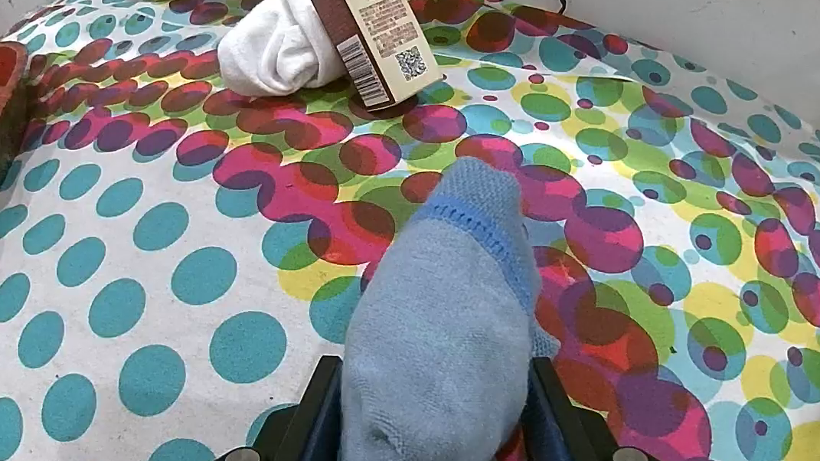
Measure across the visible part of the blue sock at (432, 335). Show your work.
Real size ~ 3.7 cm
Opposite edges: (361, 296), (527, 387)
Size in pixels = sqrt((527 - 361)**2 + (387 - 296)**2) = 189 px
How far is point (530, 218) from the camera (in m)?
0.17
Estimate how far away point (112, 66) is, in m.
0.24
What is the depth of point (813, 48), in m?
0.20
